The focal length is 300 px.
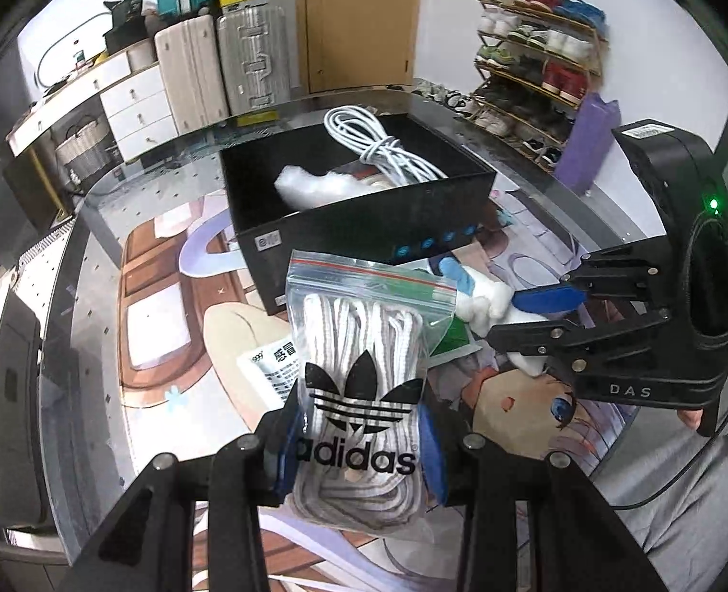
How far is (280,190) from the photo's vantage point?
0.23 m

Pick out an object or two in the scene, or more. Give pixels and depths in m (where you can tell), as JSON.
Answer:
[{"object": "white printed packet", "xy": [273, 370], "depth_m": 0.168}, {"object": "black box", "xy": [364, 226], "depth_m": 0.167}, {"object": "plush", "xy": [484, 298], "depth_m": 0.174}, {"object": "white cable coil", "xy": [383, 149]}]

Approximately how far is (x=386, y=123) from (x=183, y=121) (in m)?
1.50

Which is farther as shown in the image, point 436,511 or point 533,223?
point 533,223

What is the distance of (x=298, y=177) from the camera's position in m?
0.22

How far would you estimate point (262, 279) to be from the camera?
0.16m

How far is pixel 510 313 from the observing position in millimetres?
176

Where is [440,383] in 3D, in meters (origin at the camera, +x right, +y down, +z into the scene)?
(0.046, 0.052, 0.168)

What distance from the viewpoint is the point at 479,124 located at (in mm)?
1445

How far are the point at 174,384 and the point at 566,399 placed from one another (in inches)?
10.45

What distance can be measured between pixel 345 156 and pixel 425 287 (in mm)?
174

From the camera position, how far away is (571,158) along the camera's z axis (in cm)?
98.2

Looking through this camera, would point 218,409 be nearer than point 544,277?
Yes

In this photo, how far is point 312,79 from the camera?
166.3cm

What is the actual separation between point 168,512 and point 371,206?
6.28 inches

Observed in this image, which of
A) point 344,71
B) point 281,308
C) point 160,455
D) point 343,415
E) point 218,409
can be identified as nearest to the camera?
point 160,455

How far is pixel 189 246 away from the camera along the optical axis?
0.751 feet

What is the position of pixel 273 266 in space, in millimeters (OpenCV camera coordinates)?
(-50, -17, 158)
